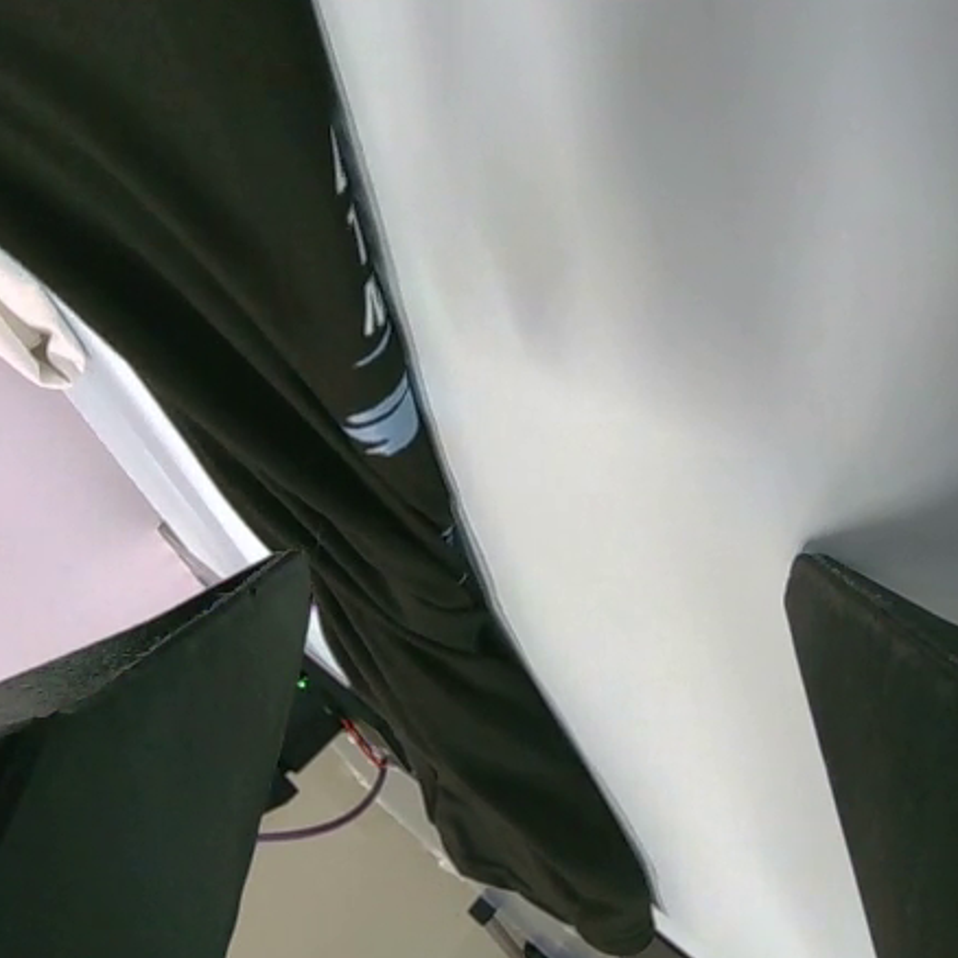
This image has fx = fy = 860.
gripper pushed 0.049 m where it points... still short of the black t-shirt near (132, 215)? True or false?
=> true
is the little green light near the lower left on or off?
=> it's on
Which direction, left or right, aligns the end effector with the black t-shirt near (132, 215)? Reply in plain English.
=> Easy: left.
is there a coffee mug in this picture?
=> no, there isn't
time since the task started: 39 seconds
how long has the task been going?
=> 39 seconds
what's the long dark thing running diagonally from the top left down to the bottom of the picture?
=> it's a black piece of clothing with a pale print on it.
